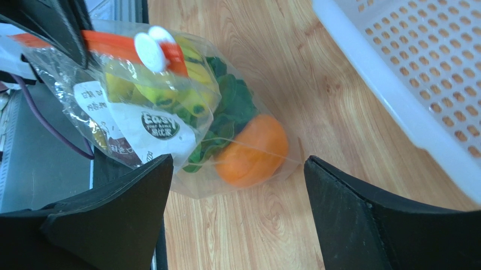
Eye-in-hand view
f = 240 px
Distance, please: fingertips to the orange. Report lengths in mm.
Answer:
77 millimeters
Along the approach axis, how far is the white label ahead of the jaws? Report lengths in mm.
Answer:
25 millimeters
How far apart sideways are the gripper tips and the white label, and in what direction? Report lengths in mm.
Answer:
Left: 50 millimeters
